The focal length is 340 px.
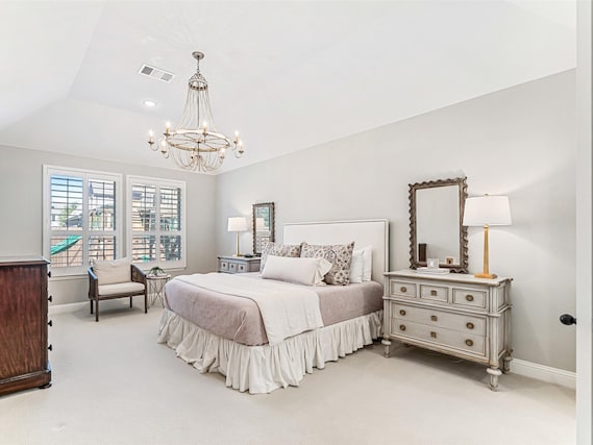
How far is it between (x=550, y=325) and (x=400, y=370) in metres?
1.30

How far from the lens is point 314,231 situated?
16.0 ft

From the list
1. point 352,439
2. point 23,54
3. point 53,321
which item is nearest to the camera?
point 352,439

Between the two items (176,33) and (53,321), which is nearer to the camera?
(176,33)

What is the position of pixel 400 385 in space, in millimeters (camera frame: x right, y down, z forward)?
(855, 1342, 2805)

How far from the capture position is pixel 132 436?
2019mm

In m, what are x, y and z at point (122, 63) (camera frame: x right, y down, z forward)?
(-1.84, -1.69, 3.47)

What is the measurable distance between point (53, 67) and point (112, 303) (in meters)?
3.95

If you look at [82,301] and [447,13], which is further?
[82,301]

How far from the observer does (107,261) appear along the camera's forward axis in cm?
532

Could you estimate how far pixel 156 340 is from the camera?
12.6ft

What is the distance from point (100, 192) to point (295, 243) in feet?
11.5

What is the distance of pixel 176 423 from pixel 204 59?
129 inches

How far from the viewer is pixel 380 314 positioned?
3.90m

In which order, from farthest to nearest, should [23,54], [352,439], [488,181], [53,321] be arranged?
[53,321], [488,181], [23,54], [352,439]

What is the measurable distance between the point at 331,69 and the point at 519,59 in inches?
64.9

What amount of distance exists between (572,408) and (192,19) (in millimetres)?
4162

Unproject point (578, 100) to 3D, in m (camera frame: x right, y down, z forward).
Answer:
(0.99, -0.43, 1.23)

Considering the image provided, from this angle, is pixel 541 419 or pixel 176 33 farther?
pixel 176 33

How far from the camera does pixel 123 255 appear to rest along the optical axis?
19.2 feet

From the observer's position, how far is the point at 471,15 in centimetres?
266

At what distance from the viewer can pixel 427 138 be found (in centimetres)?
375

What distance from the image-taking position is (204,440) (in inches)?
78.9
